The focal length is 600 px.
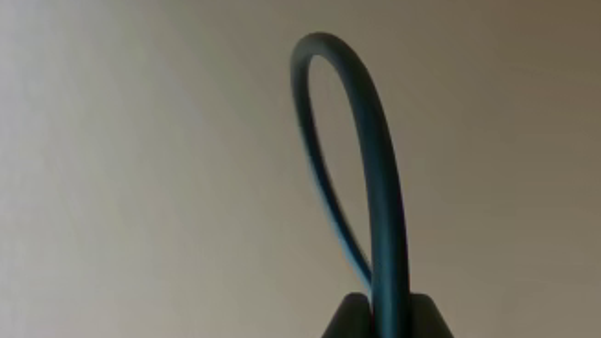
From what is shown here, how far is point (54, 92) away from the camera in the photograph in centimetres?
38.9

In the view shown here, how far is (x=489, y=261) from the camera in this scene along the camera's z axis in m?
0.404

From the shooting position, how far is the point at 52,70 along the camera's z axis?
38.8cm

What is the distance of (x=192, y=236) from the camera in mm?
398

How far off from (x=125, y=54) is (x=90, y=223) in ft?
0.351

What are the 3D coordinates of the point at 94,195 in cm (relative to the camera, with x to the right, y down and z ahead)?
(-12.5, 1.5, 39.6)

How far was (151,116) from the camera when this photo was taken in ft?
1.281

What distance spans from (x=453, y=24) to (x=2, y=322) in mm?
338

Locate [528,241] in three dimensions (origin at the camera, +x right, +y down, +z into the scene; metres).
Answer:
(0.159, 0.051, 0.404)

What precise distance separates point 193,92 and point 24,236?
13.3 cm

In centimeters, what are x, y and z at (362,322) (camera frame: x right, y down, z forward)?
(0.9, 2.0, 8.2)

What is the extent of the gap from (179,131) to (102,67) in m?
0.061

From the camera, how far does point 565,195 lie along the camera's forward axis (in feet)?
1.315

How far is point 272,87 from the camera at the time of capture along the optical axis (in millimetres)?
389

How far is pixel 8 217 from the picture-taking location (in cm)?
39.7

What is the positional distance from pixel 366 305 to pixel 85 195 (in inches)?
13.35

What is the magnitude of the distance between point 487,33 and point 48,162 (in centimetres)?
29.3

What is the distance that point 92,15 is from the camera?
1.259 ft
